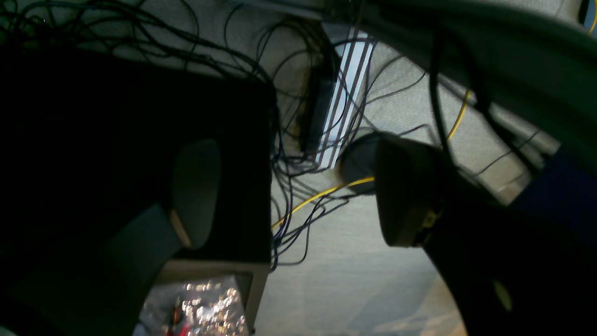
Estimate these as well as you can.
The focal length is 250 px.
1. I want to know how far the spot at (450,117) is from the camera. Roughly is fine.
63 centimetres
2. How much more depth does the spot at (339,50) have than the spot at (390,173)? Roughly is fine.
37 centimetres
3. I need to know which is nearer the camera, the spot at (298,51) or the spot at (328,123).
the spot at (298,51)
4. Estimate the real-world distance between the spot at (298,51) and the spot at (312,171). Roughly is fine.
27 centimetres
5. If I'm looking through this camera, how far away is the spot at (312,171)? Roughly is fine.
62 centimetres
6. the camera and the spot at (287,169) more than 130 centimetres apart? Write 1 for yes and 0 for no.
0
